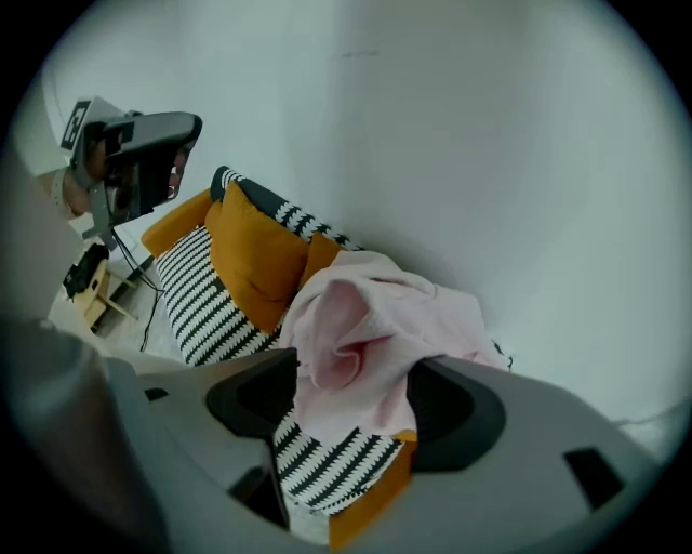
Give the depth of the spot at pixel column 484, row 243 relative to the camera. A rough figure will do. Roughly 21 centimeters
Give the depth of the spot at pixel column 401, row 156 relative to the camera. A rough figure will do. Roughly 22 centimeters
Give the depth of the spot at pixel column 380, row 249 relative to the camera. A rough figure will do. Roughly 37 centimeters
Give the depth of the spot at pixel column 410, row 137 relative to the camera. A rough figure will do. Roughly 19 centimeters
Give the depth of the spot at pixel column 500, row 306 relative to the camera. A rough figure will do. Roughly 24 centimeters
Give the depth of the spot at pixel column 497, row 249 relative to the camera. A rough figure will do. Roughly 20 centimeters
